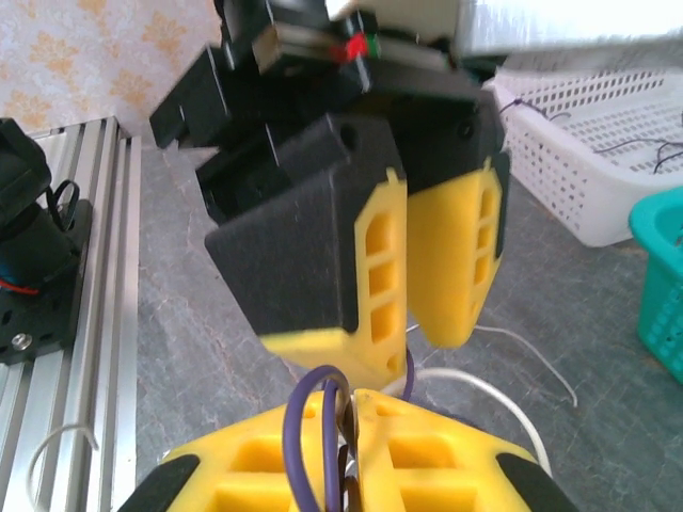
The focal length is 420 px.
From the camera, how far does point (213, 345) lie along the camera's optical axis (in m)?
0.329

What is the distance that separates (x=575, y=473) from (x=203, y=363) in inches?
10.29

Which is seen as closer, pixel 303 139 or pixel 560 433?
pixel 303 139

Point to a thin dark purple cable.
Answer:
[292, 434]

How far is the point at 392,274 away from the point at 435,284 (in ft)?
0.158

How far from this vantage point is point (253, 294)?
0.112 meters

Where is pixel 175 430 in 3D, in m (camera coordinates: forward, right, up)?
(0.285, -0.117, -0.122)

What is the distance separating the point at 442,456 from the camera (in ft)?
0.235

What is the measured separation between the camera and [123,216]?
0.454 meters

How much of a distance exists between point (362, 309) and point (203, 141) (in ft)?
0.186

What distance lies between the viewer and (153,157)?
1.739 feet

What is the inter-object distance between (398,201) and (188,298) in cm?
30.9

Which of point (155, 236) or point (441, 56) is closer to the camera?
point (441, 56)

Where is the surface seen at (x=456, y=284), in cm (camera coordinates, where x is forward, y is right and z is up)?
(14.2, 3.8, -1.1)

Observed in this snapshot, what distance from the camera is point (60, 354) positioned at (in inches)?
13.14

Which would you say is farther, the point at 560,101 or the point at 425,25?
the point at 560,101

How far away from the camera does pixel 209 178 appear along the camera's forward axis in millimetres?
123

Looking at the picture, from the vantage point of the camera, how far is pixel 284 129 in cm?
10.4
